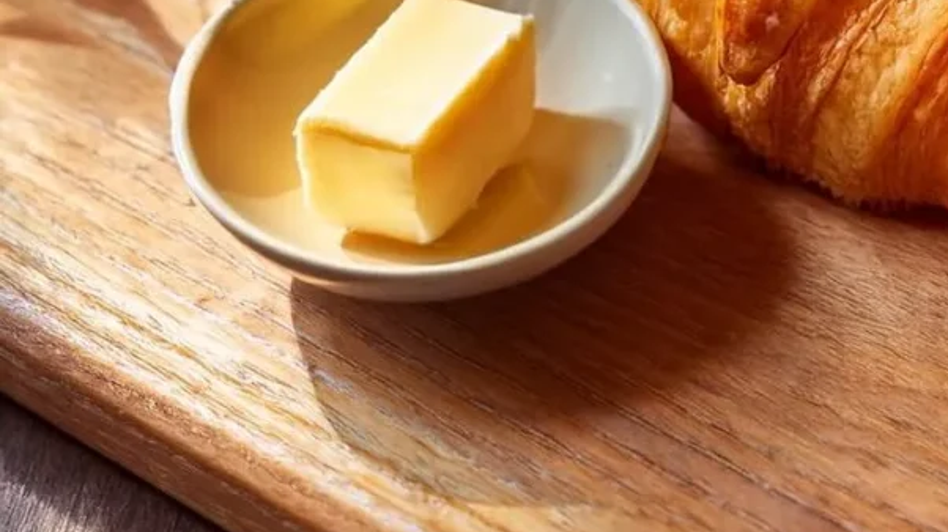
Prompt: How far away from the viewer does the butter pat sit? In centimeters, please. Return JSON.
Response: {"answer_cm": 40.9}

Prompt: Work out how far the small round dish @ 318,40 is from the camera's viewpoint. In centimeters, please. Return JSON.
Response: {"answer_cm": 45.5}

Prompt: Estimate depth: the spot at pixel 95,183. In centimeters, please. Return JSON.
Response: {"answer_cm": 44.6}

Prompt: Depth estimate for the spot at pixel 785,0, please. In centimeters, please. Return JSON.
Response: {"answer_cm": 42.1}

